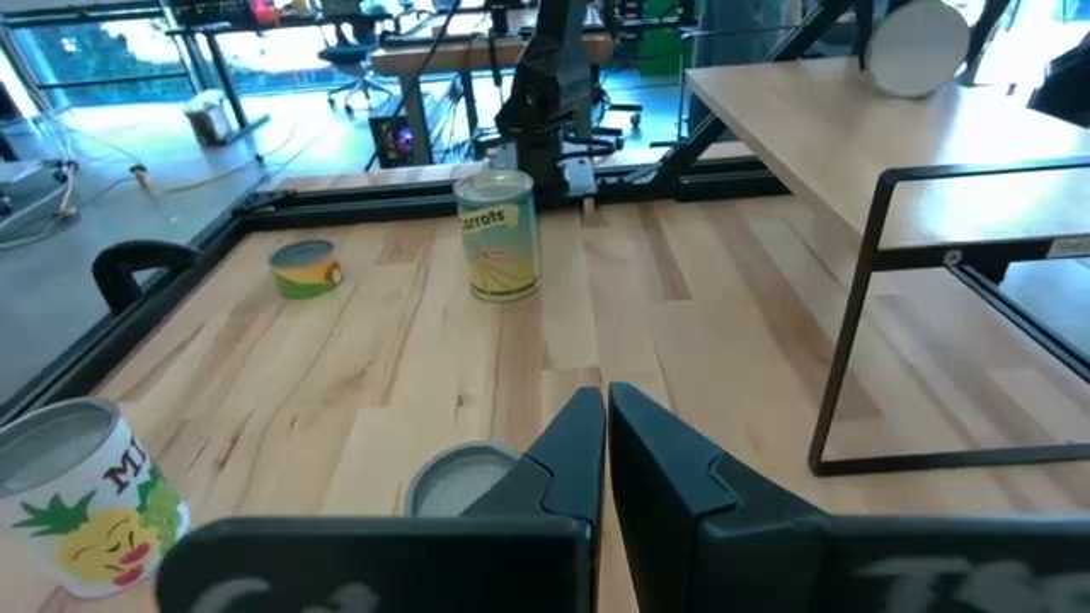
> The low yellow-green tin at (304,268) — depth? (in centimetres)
~51.6 cm
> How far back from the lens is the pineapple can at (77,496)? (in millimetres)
~257 mm
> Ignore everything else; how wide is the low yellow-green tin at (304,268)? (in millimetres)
~57 mm
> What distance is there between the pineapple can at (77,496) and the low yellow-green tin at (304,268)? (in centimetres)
~29.0 cm
